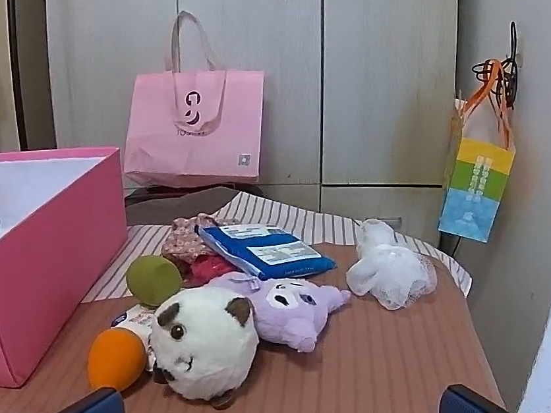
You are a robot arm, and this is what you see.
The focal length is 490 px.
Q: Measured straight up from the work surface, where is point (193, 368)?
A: 3.9 cm
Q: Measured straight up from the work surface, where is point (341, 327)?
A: 0.0 cm
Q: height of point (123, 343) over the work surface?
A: 4.1 cm
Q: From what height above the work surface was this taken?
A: 22.1 cm
